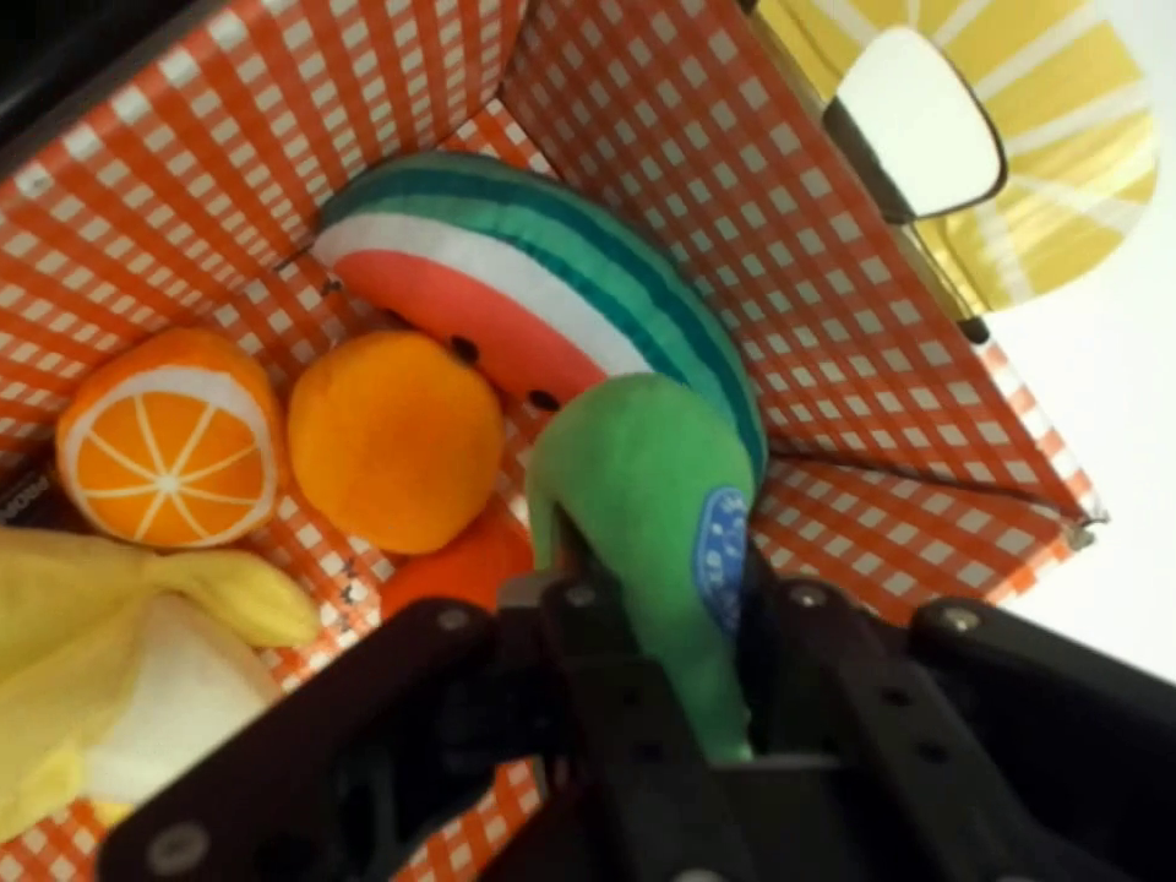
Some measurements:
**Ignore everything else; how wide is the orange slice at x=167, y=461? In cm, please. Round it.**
5

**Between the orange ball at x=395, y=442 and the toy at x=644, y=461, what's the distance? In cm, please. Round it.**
8

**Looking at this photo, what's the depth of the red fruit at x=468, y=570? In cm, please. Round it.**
22

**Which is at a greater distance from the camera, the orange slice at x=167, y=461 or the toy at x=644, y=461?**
orange slice

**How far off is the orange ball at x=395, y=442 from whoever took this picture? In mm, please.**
211

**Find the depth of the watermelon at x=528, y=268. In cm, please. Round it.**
20

